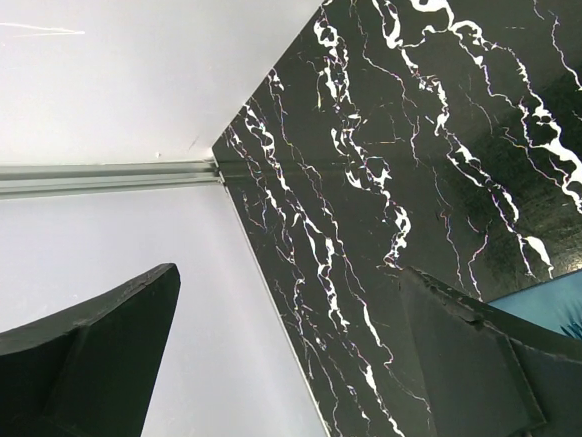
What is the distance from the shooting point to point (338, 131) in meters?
0.450

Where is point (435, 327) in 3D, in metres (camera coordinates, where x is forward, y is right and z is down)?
(0.113, 0.042, 0.032)

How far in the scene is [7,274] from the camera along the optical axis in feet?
1.446

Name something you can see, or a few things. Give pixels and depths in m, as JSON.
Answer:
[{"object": "placemat", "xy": [573, 299], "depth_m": 0.300}, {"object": "aluminium rail", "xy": [93, 176], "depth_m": 0.538}]

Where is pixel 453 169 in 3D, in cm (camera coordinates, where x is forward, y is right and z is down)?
(36.0, 15.1, -4.6)

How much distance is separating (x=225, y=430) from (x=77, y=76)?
45.6 cm

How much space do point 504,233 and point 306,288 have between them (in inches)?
10.20

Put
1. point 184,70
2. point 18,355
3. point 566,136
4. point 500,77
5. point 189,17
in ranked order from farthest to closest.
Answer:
1. point 184,70
2. point 189,17
3. point 500,77
4. point 566,136
5. point 18,355

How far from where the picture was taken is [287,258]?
537 millimetres

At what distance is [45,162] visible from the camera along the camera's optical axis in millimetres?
495

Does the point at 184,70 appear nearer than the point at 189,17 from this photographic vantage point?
No

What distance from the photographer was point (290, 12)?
1.434 ft

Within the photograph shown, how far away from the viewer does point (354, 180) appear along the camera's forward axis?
0.443 metres

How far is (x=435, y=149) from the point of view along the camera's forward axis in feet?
1.214

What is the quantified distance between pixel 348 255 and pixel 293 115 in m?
0.190

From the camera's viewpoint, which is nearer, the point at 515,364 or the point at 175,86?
the point at 515,364

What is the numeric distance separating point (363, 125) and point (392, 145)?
4.3 cm

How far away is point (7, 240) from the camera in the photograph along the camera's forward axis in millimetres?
456
